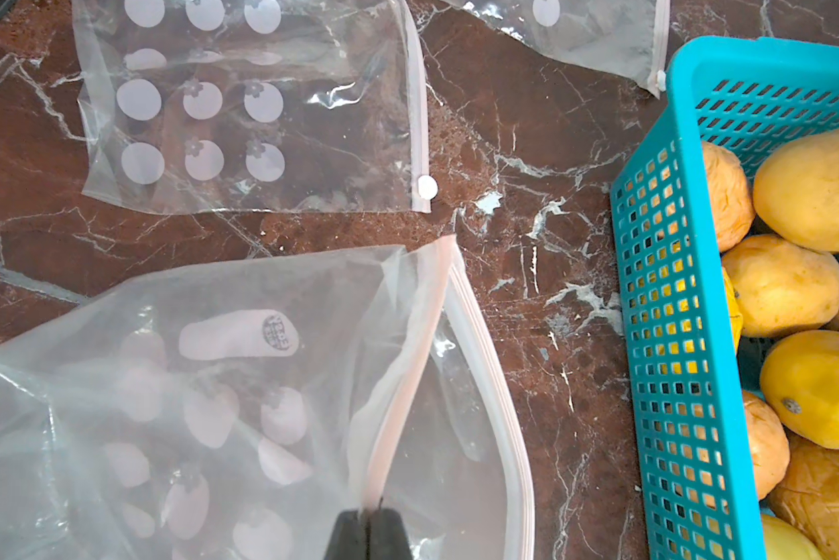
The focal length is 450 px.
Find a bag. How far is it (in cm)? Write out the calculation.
Pixel: (253, 70)
Edges: (77, 46), (419, 44)
Span in the image = √((419 - 77)² + (46 - 44)²) = 342 px
True span ≈ 21.7 cm
Distance from the camera = focal length · true span / span in the image = 450 · 21.7 / 342 = 28.6 cm
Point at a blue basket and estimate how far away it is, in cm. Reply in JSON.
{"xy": [762, 92], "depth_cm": 27.7}
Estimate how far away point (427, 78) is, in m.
0.339
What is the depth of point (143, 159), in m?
0.286
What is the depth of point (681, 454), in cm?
25.1
